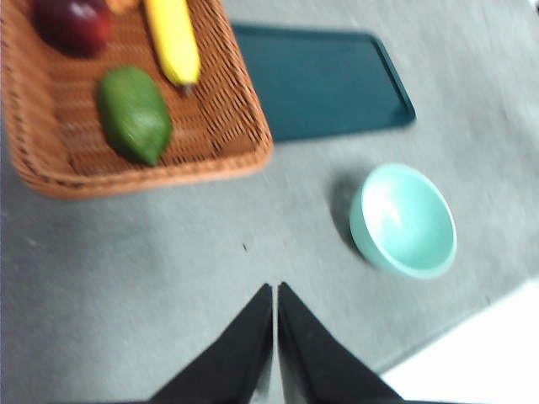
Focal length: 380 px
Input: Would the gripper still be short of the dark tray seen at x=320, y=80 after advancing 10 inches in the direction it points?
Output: yes
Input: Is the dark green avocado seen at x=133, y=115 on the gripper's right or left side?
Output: left
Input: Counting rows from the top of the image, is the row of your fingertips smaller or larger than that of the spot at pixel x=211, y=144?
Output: larger
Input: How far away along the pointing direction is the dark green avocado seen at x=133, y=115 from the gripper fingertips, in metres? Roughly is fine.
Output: 0.20 metres
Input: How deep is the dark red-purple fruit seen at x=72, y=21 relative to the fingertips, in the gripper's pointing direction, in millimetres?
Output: 240 millimetres
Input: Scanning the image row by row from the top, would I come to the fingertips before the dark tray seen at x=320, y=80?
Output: no
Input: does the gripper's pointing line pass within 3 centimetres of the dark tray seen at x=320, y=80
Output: no
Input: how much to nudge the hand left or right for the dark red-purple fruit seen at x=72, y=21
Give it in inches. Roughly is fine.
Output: 7 inches to the left
